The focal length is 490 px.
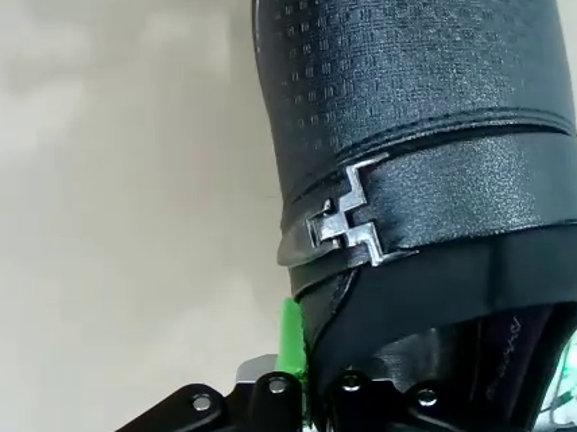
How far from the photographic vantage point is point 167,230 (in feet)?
0.715

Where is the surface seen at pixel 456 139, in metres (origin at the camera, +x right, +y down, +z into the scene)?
(0.035, -0.016, 0.097)

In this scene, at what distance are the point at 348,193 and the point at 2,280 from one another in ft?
0.625

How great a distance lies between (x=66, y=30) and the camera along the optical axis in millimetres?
172

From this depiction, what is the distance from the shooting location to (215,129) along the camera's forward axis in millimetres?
203

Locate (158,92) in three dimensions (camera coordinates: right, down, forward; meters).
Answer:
(-0.054, -0.051, 0.191)

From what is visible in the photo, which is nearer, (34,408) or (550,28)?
(550,28)

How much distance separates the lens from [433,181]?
97 mm

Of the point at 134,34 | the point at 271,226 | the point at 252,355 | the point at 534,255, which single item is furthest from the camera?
the point at 252,355

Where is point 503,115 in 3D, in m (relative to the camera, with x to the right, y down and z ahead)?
(0.047, -0.022, 0.097)

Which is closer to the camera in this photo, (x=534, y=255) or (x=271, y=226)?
(x=534, y=255)

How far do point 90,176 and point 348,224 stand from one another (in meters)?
0.139

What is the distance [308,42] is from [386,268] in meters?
0.055

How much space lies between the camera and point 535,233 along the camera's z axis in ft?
0.311

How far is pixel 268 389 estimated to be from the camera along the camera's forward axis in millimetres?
107

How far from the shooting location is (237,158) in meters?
0.211

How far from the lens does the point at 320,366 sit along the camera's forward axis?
11.3cm

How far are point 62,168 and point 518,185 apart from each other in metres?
0.178

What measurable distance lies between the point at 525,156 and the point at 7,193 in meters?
0.203

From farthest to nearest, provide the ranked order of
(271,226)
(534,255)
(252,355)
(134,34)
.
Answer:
(252,355) > (271,226) > (134,34) > (534,255)

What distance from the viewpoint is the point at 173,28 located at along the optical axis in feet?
0.594

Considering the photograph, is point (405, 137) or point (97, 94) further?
point (97, 94)

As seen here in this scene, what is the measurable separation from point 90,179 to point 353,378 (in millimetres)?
145
